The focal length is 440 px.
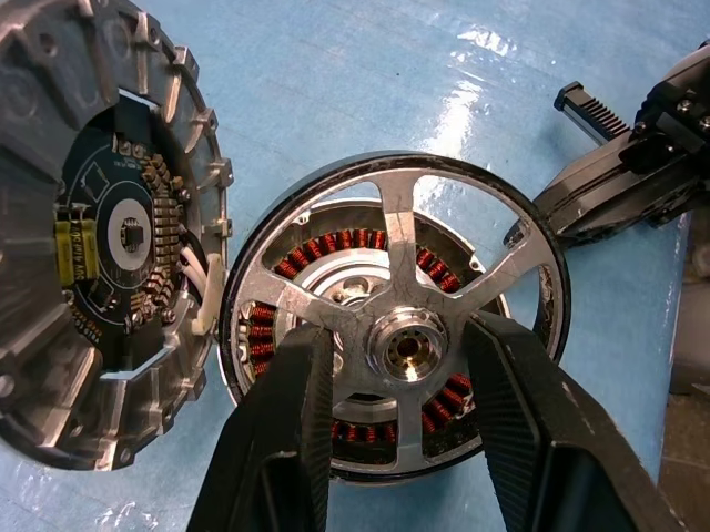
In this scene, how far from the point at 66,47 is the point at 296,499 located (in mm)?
82

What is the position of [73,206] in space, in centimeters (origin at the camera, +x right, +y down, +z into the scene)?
(-5.5, -1.3, 8.3)

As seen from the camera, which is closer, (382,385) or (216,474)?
(216,474)

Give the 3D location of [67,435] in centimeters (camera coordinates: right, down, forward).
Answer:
(-5.0, 2.8, 7.5)

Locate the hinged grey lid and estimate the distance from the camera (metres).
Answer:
(100, 232), 0.091 metres

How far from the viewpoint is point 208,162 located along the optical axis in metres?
0.124

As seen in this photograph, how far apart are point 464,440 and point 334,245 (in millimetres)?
69

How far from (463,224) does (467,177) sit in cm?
12.0

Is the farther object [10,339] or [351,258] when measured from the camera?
[351,258]

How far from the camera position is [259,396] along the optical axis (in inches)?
2.73

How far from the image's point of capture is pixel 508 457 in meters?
0.071

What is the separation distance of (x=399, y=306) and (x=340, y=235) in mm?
53

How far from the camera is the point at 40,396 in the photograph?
70 millimetres

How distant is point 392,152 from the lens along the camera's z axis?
91 millimetres

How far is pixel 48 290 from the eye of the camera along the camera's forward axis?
0.243 feet

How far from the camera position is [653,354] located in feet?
0.653

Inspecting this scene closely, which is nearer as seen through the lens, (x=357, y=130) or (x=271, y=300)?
(x=271, y=300)

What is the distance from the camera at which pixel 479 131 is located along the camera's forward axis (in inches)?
9.32
